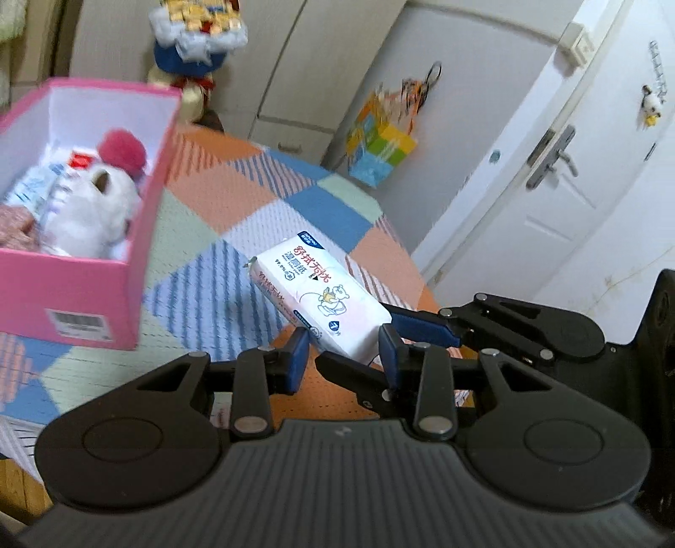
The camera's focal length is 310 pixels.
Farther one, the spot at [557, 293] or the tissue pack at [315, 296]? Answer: The spot at [557, 293] is the farther one.
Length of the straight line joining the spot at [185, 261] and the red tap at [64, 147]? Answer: I'd need a view that shows the red tap, and this one doesn't.
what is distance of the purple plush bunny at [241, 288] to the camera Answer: I can't find the purple plush bunny in this picture.
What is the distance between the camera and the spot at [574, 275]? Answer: Approximately 1.245 m.
